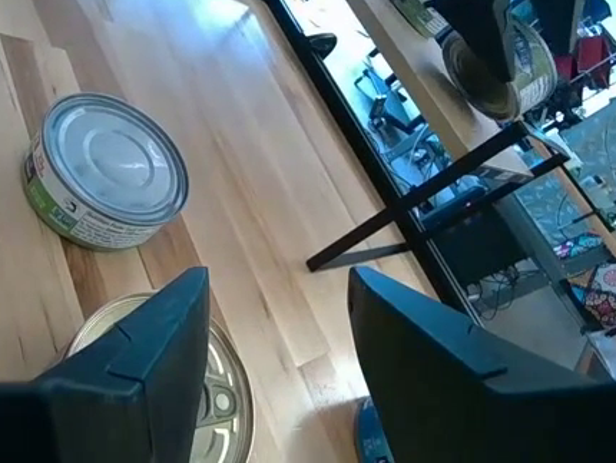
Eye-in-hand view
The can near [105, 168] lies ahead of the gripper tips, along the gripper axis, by 5.3 inches.
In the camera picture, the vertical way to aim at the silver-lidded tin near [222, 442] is down.
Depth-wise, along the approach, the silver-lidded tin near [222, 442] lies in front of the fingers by 1.8 inches.
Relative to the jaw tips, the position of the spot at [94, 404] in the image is lower.
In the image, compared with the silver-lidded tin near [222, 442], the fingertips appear higher.
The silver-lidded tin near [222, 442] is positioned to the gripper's left.
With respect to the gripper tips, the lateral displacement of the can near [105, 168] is 3.2 inches left.
